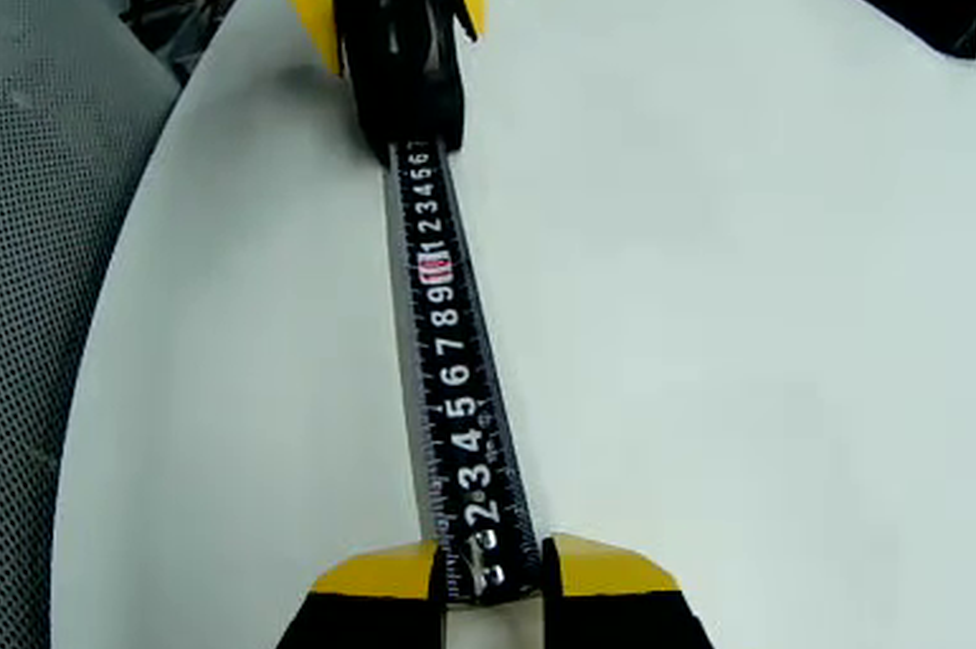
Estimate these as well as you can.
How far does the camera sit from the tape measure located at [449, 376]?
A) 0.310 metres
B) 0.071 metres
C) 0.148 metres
C
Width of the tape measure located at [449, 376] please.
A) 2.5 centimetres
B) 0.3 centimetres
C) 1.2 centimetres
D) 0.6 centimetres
A
